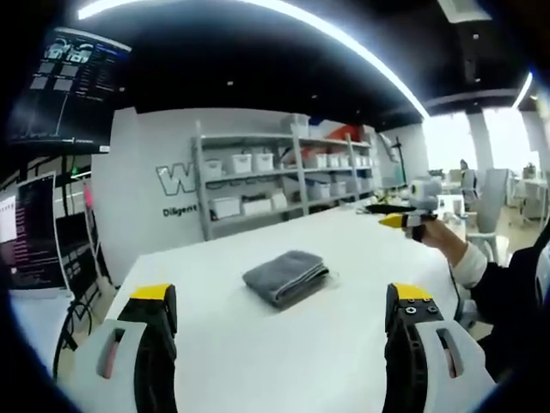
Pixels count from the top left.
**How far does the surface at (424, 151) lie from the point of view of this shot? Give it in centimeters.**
430.3 cm

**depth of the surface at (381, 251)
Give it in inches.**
21.7 in

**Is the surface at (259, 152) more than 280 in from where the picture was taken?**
No

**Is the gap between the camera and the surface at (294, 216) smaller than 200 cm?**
No

